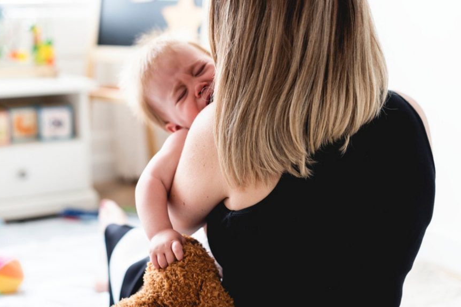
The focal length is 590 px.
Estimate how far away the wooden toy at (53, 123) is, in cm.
249.2
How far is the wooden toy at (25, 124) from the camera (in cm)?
245.9
